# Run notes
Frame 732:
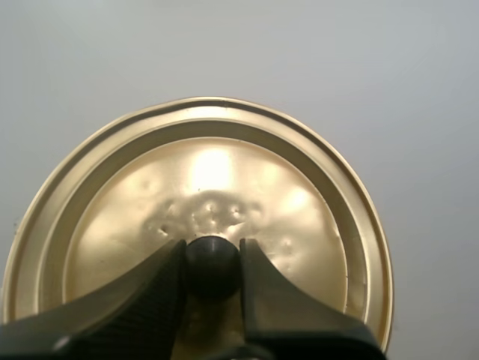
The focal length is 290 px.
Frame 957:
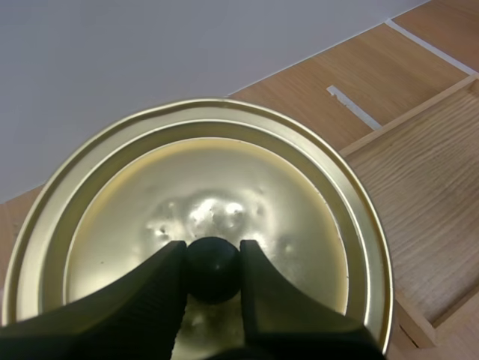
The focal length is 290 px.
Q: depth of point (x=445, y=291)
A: 226 millimetres
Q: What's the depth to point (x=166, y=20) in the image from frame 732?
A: 254 millimetres
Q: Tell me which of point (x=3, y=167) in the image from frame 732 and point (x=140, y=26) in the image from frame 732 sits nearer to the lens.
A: point (x=3, y=167) in the image from frame 732
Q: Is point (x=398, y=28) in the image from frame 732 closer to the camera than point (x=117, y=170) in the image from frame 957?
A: no
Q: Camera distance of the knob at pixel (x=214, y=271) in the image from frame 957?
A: 107 millimetres
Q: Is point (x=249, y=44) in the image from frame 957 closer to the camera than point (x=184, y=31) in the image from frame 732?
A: no
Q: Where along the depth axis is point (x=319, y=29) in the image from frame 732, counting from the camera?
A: 269 millimetres
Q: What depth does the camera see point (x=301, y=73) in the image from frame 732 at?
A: 250 millimetres
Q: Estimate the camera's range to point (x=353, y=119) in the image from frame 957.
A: 332 millimetres
